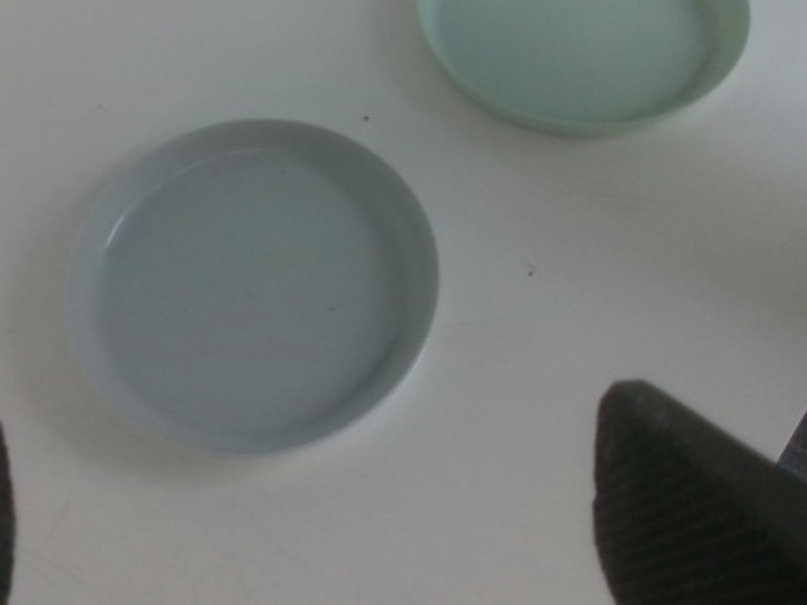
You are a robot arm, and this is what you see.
So is the grey-blue bowl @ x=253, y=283 left of the fingers, or right of them?
=> left
How far does the arm still need to advance before the fingertips are even with the grey-blue bowl (inches)?
=> Something like 13.9 in.
